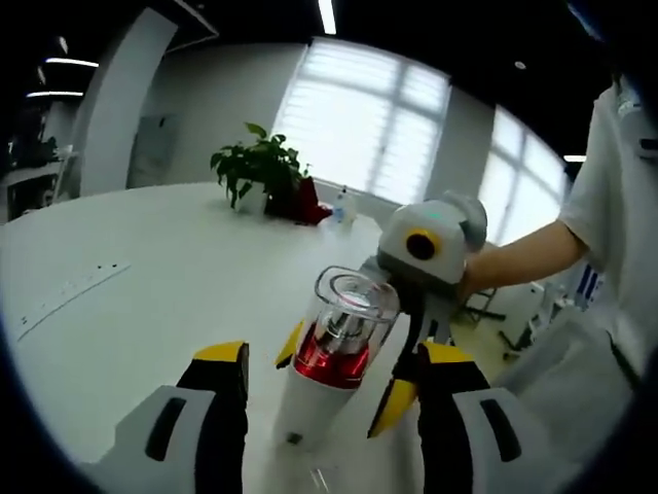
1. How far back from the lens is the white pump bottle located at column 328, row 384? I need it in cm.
8.4 cm
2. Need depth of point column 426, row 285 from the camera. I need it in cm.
17.7 cm
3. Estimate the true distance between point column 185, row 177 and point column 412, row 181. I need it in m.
2.777 m
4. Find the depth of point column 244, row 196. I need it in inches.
29.8 in
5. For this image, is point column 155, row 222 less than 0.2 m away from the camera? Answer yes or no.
no
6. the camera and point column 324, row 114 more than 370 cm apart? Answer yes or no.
no
